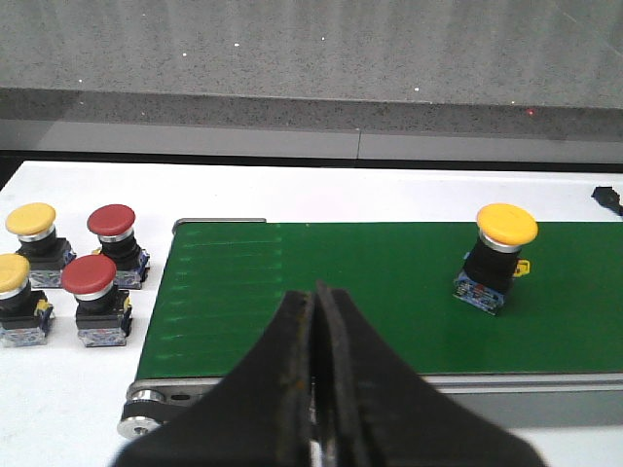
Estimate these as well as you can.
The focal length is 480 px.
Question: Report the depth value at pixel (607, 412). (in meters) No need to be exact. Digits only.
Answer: 0.35

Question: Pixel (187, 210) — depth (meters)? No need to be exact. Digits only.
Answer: 0.53

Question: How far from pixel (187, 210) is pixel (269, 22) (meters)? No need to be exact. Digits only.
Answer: 0.36

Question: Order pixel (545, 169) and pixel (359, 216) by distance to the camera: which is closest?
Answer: pixel (359, 216)

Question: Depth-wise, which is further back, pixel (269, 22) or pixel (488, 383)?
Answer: pixel (269, 22)

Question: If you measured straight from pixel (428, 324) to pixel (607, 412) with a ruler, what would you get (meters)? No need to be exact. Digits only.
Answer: 0.15

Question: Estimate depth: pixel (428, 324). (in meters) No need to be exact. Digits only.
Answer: 0.34

